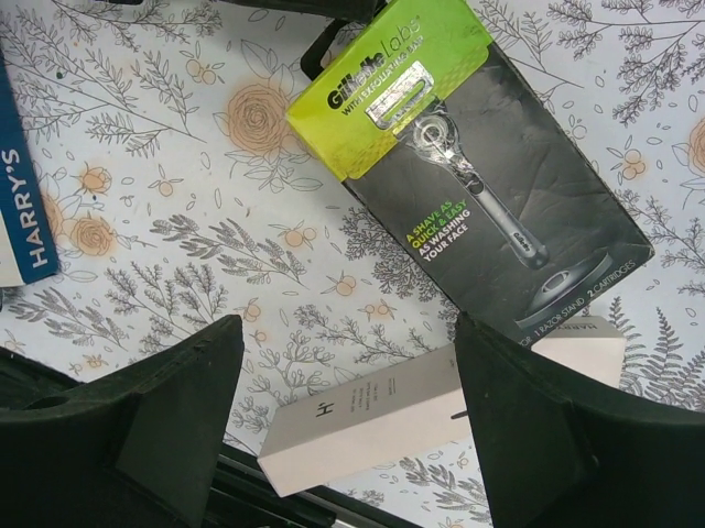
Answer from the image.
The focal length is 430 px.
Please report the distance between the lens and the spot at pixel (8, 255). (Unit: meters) 0.262
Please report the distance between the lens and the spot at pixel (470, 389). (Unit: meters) 0.130
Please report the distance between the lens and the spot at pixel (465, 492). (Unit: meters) 0.338
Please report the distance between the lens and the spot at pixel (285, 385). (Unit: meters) 0.318
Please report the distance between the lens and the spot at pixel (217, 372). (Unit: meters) 0.120
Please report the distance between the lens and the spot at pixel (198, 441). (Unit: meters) 0.107
